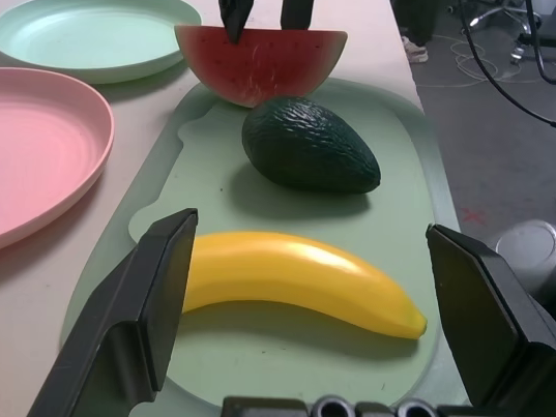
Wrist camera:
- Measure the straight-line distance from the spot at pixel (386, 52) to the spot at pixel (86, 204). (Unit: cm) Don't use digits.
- Thirty-six centimetres
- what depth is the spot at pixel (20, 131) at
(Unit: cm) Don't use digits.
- Twenty-nine centimetres
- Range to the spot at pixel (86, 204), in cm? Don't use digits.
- Twenty-five centimetres
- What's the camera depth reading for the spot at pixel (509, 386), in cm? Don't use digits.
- Eight centimetres
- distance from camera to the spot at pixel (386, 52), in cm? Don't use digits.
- Forty-five centimetres
